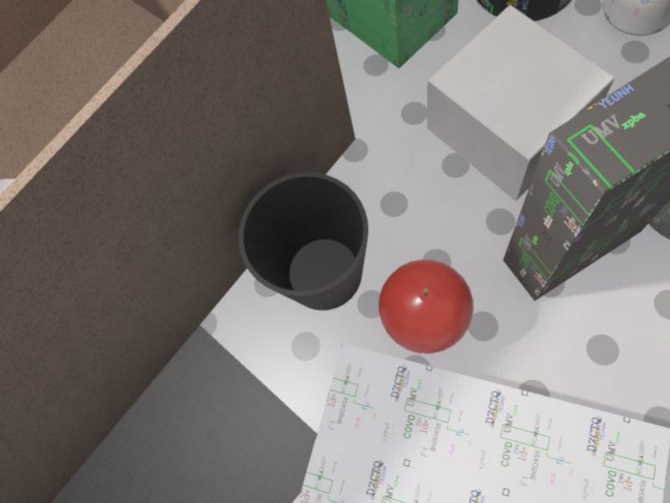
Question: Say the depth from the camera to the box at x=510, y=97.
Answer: 40.5 cm.

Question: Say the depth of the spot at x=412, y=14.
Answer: 45.6 cm.

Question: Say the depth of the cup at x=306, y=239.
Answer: 45.1 cm.

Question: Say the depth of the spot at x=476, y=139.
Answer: 42.6 cm.

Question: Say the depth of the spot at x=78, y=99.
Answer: 52.6 cm.

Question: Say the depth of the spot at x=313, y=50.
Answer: 35.9 cm.

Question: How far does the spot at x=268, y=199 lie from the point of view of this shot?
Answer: 39.2 cm.

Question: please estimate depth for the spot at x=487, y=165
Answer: 44.2 cm.

